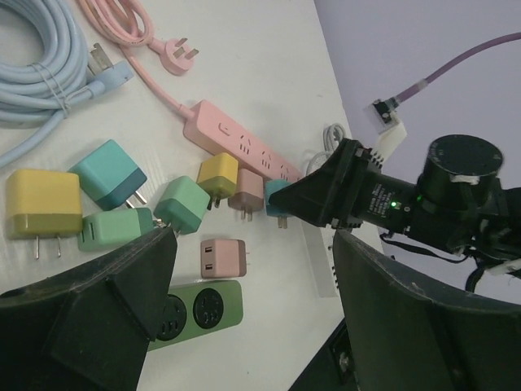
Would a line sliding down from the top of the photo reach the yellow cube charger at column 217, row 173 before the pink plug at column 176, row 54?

No.

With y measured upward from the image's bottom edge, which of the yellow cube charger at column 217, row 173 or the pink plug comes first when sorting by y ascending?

The yellow cube charger.

